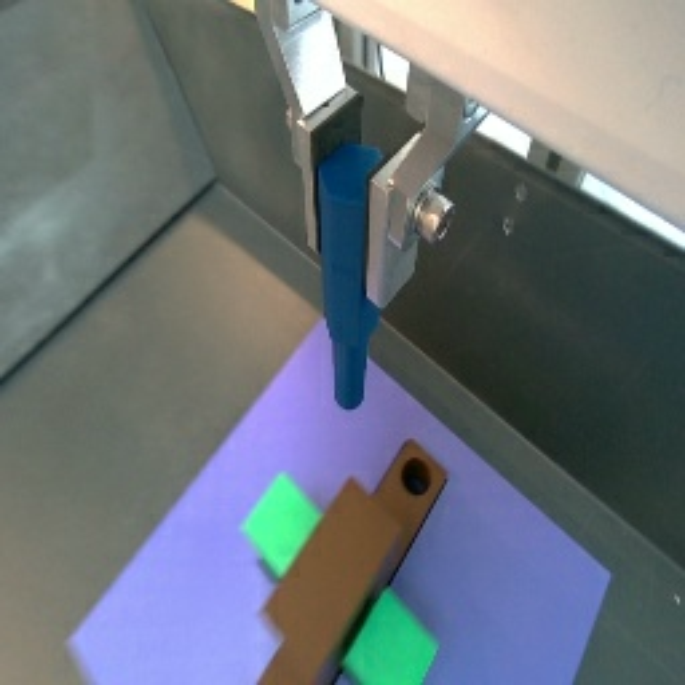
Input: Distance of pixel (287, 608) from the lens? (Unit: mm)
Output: 175 mm
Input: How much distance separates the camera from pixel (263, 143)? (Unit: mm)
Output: 407 mm
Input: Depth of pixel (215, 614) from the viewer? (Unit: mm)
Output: 248 mm
